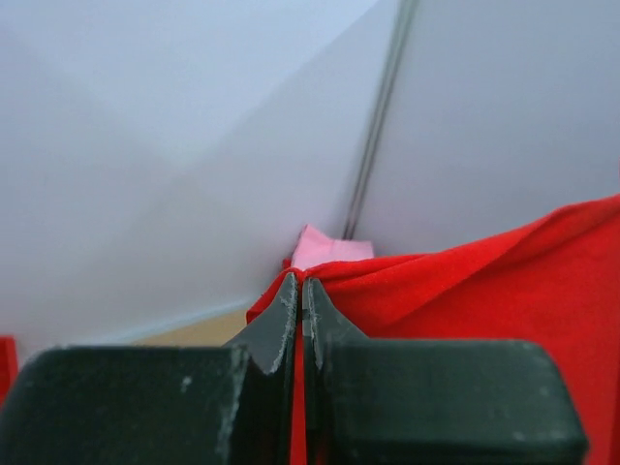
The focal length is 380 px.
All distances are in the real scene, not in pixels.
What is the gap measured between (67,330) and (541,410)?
0.936 metres

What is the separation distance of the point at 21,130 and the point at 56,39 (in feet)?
0.498

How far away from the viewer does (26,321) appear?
72.4 cm

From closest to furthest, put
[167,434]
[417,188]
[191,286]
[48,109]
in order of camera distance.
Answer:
1. [167,434]
2. [48,109]
3. [191,286]
4. [417,188]

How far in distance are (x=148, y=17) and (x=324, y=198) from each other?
2.032ft

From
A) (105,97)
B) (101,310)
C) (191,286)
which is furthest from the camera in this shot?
(191,286)

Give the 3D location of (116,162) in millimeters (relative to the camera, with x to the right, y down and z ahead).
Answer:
(-363, -135, 706)

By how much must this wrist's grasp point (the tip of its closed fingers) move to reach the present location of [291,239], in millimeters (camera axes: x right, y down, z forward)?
(-53, -4, 942)

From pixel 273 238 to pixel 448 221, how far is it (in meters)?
0.458

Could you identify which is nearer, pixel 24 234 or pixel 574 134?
pixel 24 234

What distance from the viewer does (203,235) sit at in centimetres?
89.9

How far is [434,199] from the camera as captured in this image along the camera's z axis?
978mm

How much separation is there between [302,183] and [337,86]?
26.1 cm

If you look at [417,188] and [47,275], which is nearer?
[47,275]

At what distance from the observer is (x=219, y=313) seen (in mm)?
1018

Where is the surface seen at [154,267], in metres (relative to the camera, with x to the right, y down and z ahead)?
(-0.351, 0.075, 0.851)

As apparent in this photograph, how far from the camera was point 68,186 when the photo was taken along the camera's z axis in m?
0.672

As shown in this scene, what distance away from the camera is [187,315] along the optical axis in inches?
38.00

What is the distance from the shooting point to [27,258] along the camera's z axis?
26.76 inches

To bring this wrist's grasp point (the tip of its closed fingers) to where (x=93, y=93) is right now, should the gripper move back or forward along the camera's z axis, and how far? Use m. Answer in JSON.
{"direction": "forward", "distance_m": 0.485}

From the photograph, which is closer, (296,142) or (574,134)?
(574,134)

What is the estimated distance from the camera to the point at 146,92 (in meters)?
0.686

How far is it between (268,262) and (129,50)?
612 millimetres

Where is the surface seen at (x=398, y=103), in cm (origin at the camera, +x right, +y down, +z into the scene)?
(23.4, -35.1, 101.3)

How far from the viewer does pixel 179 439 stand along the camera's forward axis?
0.029 metres

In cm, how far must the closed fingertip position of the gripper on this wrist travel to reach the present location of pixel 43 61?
65.2

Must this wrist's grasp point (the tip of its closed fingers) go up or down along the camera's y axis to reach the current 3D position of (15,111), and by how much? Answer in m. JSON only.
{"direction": "up", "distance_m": 0.208}
